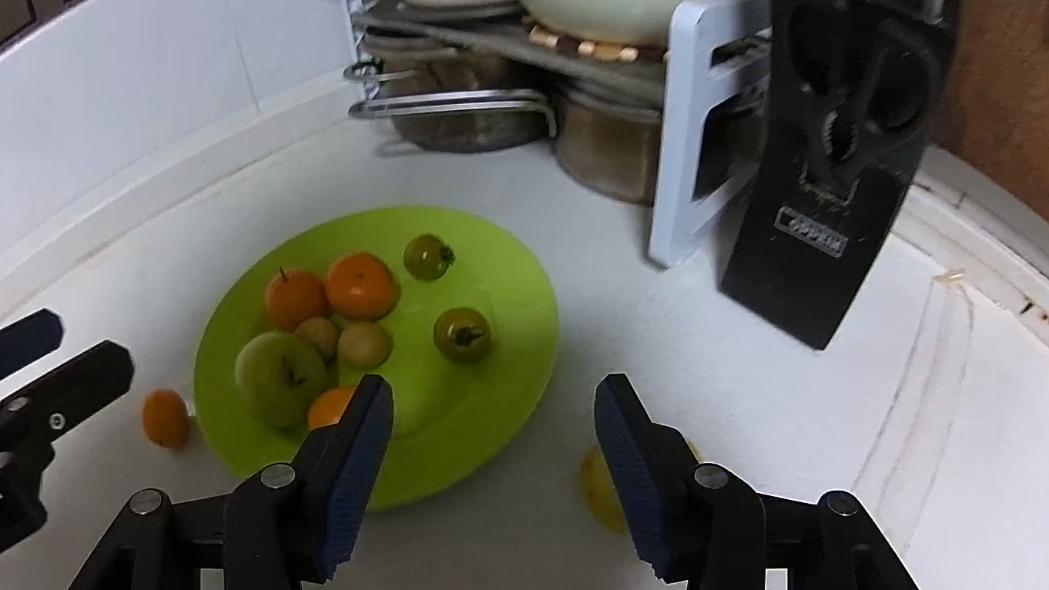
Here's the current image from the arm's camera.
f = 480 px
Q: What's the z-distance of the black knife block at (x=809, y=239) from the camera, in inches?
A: 8.4 inches
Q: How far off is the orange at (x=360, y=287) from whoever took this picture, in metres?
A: 0.260 metres
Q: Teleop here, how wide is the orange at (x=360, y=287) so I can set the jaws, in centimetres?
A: 4.0 centimetres
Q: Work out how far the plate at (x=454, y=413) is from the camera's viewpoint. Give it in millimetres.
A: 226 millimetres
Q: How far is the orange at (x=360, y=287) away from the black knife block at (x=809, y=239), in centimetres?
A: 24.9 centimetres
